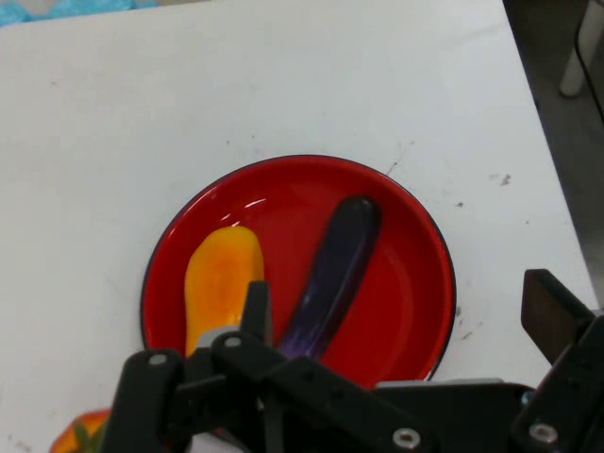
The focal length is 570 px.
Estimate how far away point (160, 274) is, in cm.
45.5
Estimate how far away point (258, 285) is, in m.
0.176
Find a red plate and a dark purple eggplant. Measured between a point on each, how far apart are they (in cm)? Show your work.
Red plate: pixel (393, 334), depth ≈ 43.5 cm
Dark purple eggplant: pixel (341, 261), depth ≈ 43.2 cm
Difference in the image plane ≈ 6.8 cm
Depth difference = 43.5 - 43.2 = 0.3 cm
Distance = sqrt(difference in the image plane^2 + depth difference^2) = sqrt(6.8^2 + 0.3^2) = 6.8 cm
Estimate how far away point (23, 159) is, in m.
0.565
